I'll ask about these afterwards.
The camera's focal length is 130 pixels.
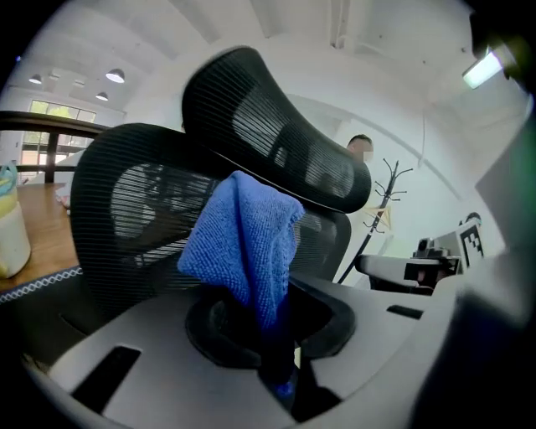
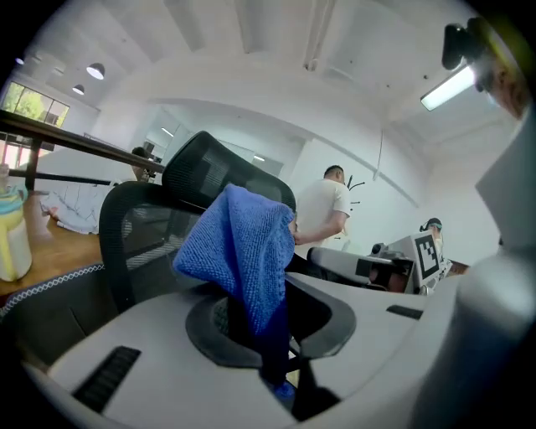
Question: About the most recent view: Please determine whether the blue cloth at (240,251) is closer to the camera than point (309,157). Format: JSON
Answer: {"estimate": true}

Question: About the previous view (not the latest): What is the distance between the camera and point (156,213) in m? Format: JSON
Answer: {"estimate_m": 0.097}

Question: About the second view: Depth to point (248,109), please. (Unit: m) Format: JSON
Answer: {"estimate_m": 1.426}

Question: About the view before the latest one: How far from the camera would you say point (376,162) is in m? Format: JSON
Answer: {"estimate_m": 1.089}

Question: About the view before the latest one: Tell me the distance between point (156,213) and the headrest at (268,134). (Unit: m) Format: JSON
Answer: {"estimate_m": 0.147}

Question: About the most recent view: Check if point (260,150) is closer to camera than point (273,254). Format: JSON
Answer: {"estimate": false}

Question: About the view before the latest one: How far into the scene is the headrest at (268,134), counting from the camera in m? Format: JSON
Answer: {"estimate_m": 0.136}

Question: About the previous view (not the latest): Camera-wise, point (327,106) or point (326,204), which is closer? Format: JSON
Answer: {"estimate": "point (326,204)"}

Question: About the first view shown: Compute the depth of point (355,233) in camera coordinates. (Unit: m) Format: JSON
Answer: {"estimate_m": 1.202}

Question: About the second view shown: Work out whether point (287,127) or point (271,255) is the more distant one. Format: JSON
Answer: {"estimate": "point (287,127)"}

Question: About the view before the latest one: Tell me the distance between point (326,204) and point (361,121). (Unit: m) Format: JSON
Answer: {"estimate_m": 1.657}

